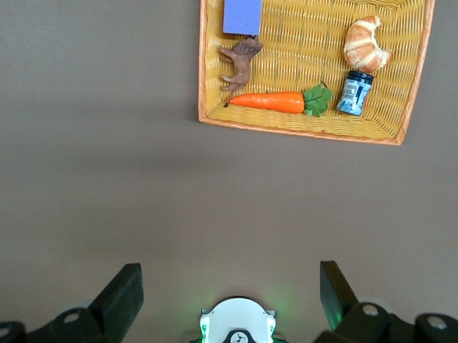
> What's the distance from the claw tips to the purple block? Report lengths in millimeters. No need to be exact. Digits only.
447
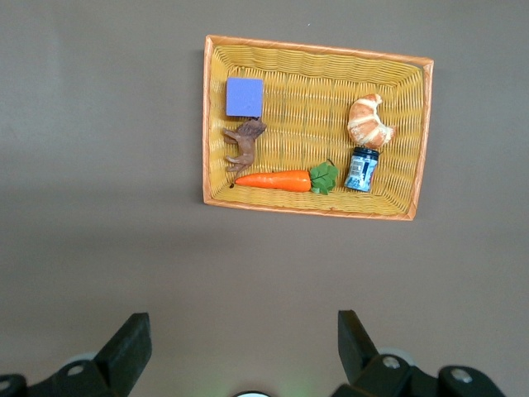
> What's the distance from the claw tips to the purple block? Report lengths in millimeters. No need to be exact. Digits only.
444
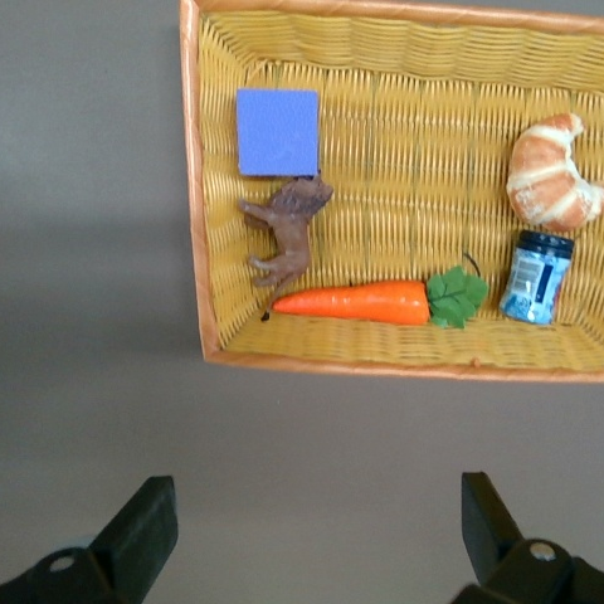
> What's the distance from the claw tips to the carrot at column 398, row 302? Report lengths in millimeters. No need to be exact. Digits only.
283
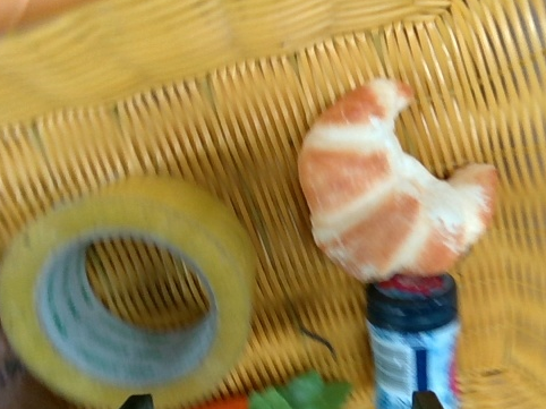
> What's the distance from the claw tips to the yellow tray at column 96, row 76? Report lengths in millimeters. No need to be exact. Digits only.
155
